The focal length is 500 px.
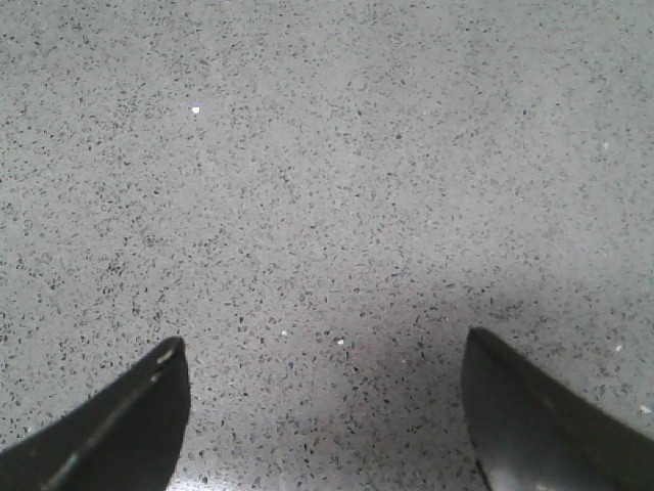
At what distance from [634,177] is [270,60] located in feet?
0.711

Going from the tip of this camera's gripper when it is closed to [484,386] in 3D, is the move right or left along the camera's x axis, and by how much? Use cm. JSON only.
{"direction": "right", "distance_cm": 2.9}

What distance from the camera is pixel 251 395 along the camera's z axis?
0.782 ft

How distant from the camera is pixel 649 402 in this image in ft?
0.770

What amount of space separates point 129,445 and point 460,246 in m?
0.211

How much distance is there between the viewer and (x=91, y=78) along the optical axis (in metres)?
0.305

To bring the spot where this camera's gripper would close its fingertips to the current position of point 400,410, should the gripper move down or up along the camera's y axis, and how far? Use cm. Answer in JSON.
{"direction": "down", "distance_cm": 5.0}

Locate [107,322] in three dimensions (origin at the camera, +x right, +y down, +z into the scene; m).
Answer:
(-0.107, 0.044, 0.252)

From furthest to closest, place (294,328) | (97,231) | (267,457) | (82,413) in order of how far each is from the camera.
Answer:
(97,231), (294,328), (267,457), (82,413)

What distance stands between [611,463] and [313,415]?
0.601 feet

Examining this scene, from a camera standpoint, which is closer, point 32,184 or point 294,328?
point 294,328

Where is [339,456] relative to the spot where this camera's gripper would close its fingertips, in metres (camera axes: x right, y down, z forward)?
(0.004, 0.069, 0.112)

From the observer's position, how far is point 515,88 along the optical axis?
0.298 m

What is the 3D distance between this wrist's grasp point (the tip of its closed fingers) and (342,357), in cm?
13.1

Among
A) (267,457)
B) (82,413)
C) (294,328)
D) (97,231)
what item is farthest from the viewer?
(97,231)

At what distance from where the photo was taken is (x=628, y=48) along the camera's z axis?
1.007 ft

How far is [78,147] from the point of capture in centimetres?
28.8

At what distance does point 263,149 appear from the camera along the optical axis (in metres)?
0.285

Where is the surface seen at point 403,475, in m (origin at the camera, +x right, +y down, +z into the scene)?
(0.035, 0.107, 0.225)

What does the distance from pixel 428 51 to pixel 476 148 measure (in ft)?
0.233

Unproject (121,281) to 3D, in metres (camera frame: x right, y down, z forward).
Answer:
(-0.104, 0.025, 0.259)

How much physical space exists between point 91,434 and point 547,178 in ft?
0.858

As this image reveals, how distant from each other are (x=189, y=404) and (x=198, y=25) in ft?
0.891

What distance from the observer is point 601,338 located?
0.245 meters

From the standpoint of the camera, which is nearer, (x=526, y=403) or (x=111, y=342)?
(x=526, y=403)

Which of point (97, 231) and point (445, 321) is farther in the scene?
point (97, 231)

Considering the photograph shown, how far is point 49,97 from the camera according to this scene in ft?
0.986
